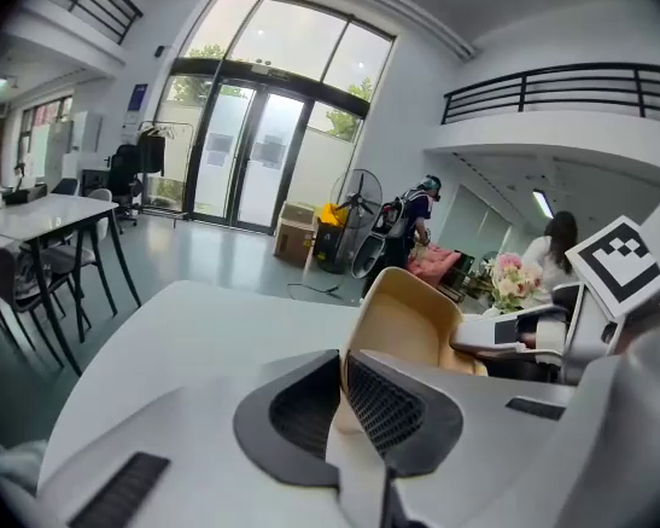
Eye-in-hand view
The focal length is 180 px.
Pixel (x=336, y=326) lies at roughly 42 cm from the camera.
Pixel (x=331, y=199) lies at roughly 318 cm from the camera.
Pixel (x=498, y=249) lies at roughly 412 cm from the camera.
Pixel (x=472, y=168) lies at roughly 294 cm from the camera.
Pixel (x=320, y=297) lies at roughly 198 cm from the camera.
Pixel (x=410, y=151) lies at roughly 274 cm from the camera.
